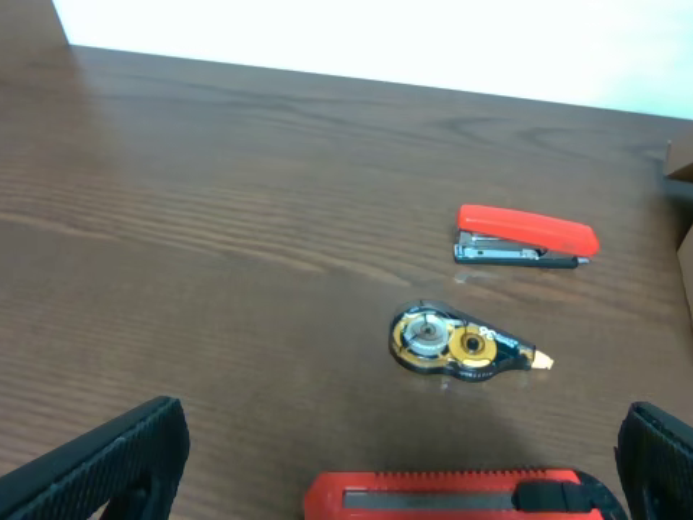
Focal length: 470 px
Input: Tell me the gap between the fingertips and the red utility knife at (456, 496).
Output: approximately 14.4 centimetres
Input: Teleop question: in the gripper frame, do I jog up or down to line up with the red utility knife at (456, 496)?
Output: down
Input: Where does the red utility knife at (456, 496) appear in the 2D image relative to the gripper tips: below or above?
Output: below
